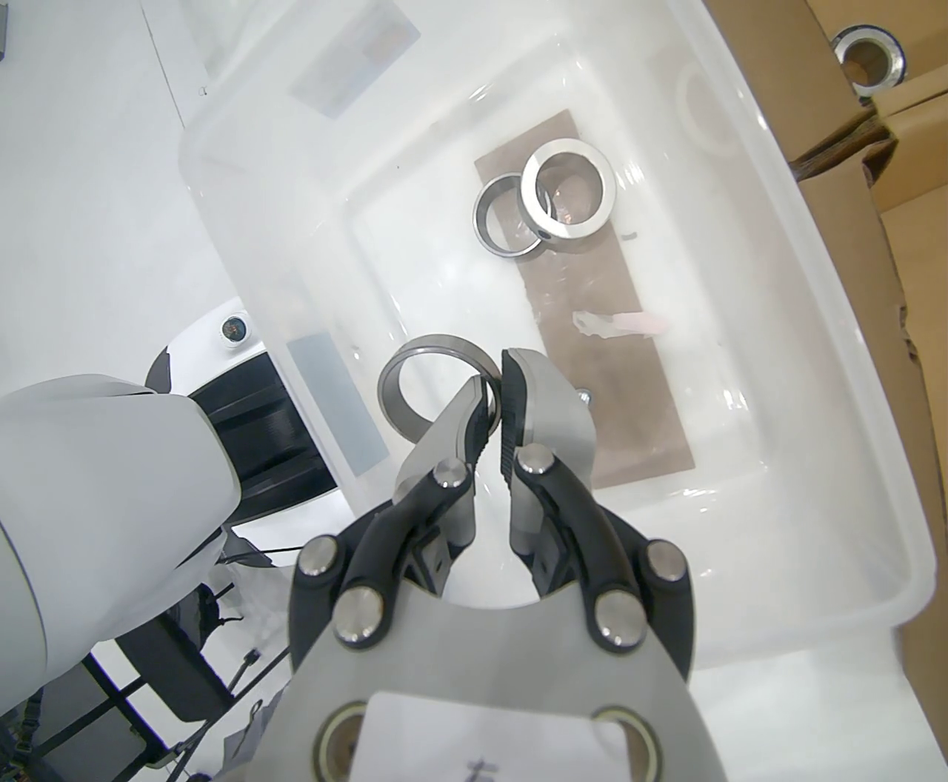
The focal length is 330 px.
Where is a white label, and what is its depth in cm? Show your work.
Position in the image: (409, 740)
Edges: (359, 737), (623, 737)
Span in pixels = 623 - 359 = 264 px
Real span ≈ 3.5 cm
Distance = focal length × real span / span in pixels = 330 × 3.5 / 264 = 4.4 cm
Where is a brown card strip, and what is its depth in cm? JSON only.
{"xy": [640, 432], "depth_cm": 21.1}
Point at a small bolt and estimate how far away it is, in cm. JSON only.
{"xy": [357, 615], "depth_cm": 5.5}
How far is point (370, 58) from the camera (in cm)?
20.3
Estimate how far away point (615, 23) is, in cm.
17.7
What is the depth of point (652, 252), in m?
0.193
